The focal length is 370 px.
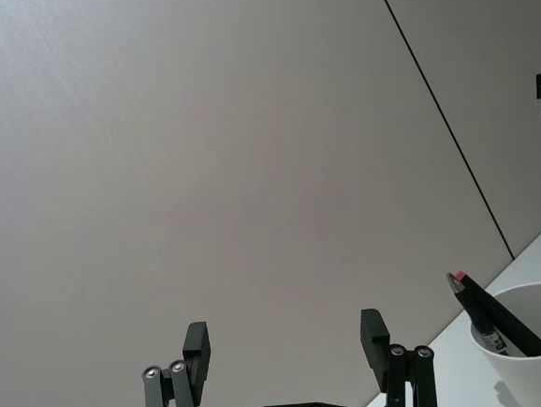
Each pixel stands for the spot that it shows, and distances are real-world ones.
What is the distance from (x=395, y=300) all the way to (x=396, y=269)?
0.038 metres

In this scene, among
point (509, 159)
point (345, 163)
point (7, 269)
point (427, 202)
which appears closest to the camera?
point (7, 269)

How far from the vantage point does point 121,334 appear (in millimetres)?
341

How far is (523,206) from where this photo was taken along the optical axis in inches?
21.71

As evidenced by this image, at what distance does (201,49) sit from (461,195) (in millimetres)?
388

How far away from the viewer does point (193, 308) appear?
367 mm

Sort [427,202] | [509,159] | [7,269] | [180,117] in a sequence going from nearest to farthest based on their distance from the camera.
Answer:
[7,269] → [180,117] → [427,202] → [509,159]

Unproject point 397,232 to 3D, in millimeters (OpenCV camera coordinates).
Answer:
(159, 36, 463)

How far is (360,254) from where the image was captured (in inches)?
17.38

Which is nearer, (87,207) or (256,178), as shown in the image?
(87,207)

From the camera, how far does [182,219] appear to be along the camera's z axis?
371 millimetres

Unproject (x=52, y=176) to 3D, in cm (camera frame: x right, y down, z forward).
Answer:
(-19.8, -2.4, 33.3)

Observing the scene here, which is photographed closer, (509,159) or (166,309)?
(166,309)

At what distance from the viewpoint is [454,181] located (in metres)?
0.504

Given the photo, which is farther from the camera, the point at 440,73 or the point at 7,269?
the point at 440,73

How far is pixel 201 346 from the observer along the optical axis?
164 millimetres

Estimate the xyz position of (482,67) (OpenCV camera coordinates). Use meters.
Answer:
(0.310, -0.200, 0.537)

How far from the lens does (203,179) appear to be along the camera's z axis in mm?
381

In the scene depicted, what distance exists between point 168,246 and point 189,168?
0.081 m

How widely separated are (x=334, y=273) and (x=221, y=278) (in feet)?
0.438

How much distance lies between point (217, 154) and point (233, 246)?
98mm

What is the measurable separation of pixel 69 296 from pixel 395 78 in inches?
17.67

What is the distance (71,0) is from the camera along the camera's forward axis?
34.8 centimetres
